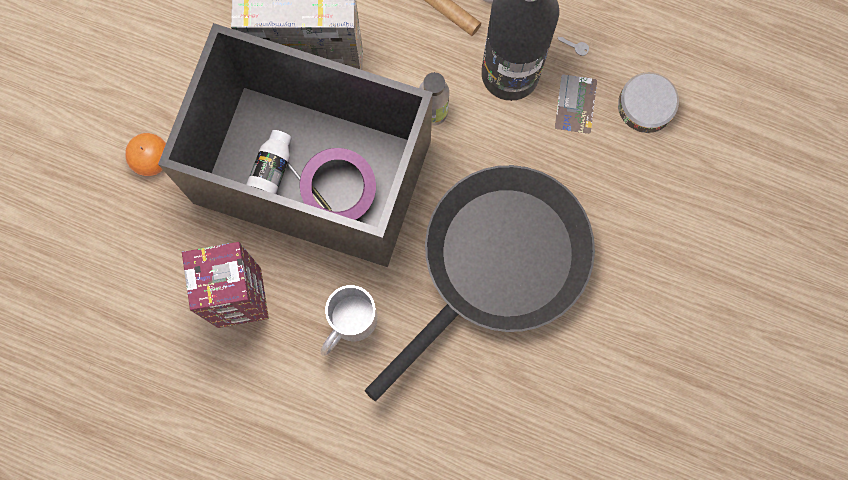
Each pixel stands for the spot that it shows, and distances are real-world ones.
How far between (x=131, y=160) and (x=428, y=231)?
17.16 inches

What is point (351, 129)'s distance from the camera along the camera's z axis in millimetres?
1611

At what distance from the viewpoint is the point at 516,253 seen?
1.575 m

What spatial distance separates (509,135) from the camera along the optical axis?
5.294ft

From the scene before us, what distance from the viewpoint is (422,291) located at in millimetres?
1568

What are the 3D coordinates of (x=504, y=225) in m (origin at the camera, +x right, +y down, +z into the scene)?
(0.117, -0.021, 1.583)

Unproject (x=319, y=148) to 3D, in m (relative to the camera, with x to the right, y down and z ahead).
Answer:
(-0.154, -0.135, 1.605)

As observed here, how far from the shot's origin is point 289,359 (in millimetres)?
1548

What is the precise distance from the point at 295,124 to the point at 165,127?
193mm

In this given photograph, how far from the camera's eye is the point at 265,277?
1.570 meters

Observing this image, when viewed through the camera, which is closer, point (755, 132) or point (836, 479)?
point (836, 479)

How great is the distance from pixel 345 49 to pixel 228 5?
0.266m

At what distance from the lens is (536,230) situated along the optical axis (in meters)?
1.582

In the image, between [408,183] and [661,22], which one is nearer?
[408,183]

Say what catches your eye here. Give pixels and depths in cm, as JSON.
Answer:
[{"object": "box", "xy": [225, 285], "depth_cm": 136.9}, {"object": "mug", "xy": [349, 316], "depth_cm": 155.6}]

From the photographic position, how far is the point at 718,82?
1631 mm

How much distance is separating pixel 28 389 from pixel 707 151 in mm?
1039
